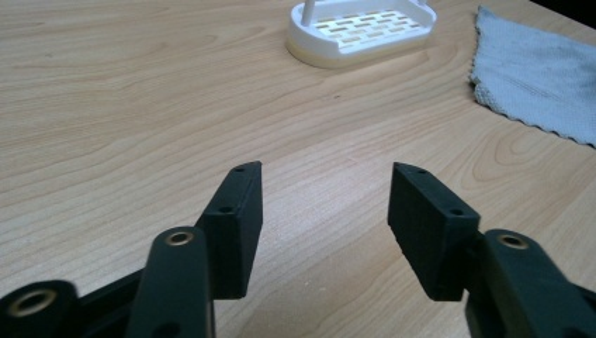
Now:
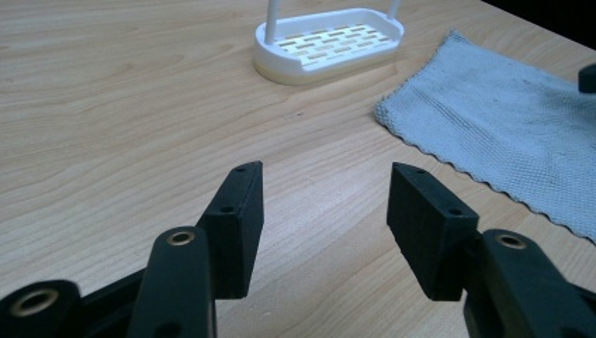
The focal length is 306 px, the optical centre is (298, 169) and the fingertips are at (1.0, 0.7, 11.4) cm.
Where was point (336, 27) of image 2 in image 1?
[367, 12]
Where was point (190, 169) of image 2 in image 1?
[233, 147]
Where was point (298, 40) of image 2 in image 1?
[331, 23]
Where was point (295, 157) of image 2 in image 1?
[337, 138]
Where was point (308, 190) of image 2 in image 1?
[352, 171]
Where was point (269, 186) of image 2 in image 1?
[313, 165]
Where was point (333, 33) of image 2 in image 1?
[365, 17]
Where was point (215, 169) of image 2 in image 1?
[258, 148]
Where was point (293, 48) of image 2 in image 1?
[326, 31]
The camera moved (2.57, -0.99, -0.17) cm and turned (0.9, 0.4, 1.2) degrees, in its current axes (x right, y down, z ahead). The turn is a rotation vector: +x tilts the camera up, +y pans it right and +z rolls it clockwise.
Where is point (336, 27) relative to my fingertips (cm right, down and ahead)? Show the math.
Same point in image 1: (367, 12)
Lens distortion: small
With the camera's turn undone = (367, 12) rotated by (-0.9, -0.4, -1.2) degrees = (361, 17)
Parallax in x = 361 - 336 = 25 px
Pixels from centre = 361 - 298 = 63 px
Depth = (focal length × move right - pixels from centre × move ahead) / parallax = (306 × 2.57 - 63 × (-0.17)) / 25 = (786.42 - (-10.71)) / 25 = 797.13 / 25 = 31.9 cm
Right of the camera = (x - centre x) × depth / focal length = (336 - 298) × 31.9 / 306 = 4.0 cm
Down from the camera = (y - centre y) × depth / focal length = (27 - 169) × 31.9 / 306 = -14.8 cm
Offset = (right, down, depth) - fingertips = (4.0, -14.8, 31.9) - (1.0, 0.7, 11.4) = (3.0, -15.5, 20.5) cm
Would the fingertips close on that exact spot? no
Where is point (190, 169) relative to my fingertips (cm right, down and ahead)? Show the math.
Same point in image 1: (233, 147)
Lens distortion: small
With the camera's turn undone = (233, 147) rotated by (-0.9, -0.4, -1.2) degrees = (230, 153)
Parallax in x = 230 - 190 = 40 px
Pixels from centre = 230 - 298 = -68 px
Depth = (focal length × move right - pixels from centre × move ahead) / parallax = (306 × 2.57 - (-68) × (-0.17)) / 40 = (786.42 - 11.56) / 40 = 774.86 / 40 = 19.4 cm
Right of the camera = (x - centre x) × depth / focal length = (190 - 298) × 19.4 / 306 = -6.8 cm
Down from the camera = (y - centre y) × depth / focal length = (169 - 169) × 19.4 / 306 = 0.0 cm
Offset = (right, down, depth) - fingertips = (-6.8, 0.0, 19.4) - (1.0, 0.7, 11.4) = (-7.8, -0.7, 8.0) cm
Would the fingertips close on that exact spot? no
